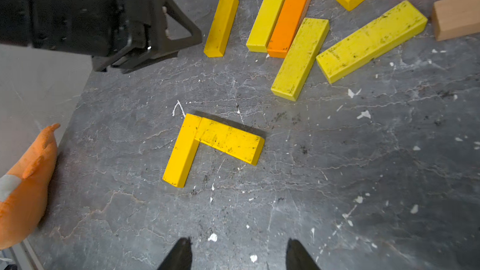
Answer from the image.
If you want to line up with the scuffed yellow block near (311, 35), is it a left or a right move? Confirmed: right.
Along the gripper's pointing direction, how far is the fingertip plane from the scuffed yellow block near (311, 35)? The scuffed yellow block near (311, 35): 19.7 centimeters.
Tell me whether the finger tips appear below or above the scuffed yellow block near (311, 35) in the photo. The finger tips appear below the scuffed yellow block near (311, 35) in the photo.
